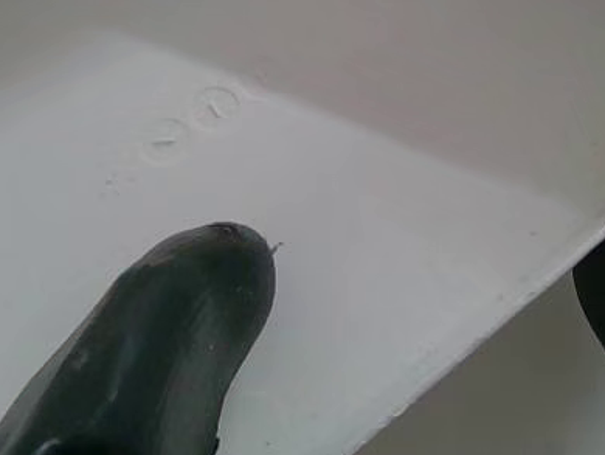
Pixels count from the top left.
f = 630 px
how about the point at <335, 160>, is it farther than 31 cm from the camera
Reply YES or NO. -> NO.
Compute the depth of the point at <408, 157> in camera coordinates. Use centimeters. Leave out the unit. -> 12.7
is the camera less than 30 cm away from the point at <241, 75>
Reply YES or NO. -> YES.
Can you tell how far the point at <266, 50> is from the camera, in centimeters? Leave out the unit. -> 15.4
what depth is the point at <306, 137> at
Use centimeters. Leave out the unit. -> 13.6
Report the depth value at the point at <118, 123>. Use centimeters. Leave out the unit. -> 14.9
